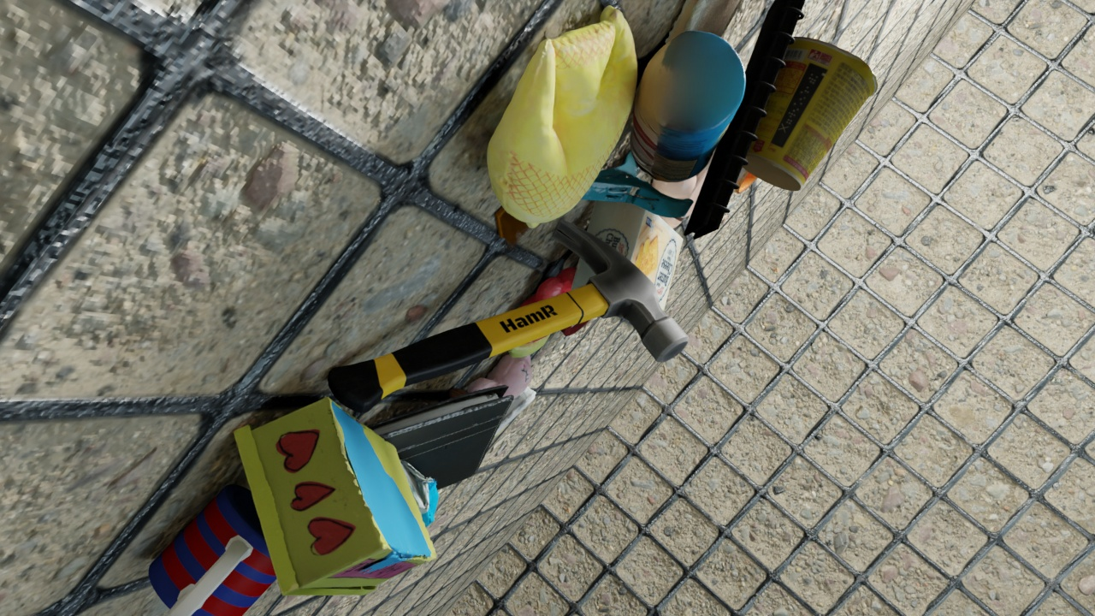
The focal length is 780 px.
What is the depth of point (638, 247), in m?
0.86
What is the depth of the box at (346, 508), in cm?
61.9
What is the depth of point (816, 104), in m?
0.67
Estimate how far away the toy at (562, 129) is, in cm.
54.8
